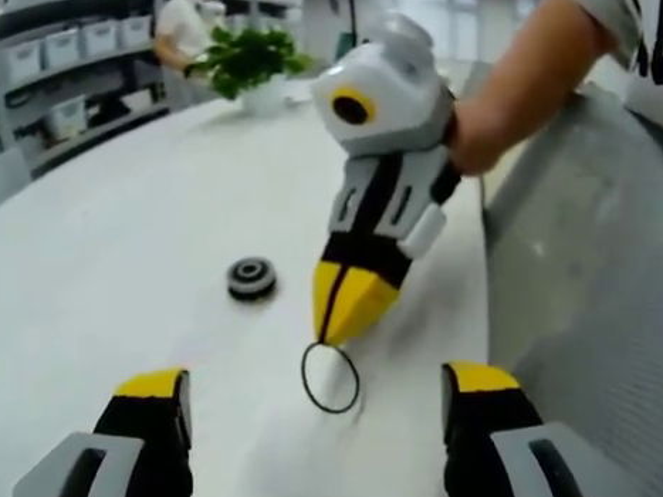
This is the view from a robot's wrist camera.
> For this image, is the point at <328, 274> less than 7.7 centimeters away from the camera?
No.
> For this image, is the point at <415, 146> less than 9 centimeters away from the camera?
No.
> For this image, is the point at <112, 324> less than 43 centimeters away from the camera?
Yes.
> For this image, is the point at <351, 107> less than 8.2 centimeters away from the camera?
No.
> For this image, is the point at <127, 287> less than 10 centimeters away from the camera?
No.
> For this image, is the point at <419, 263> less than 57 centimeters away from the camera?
Yes.
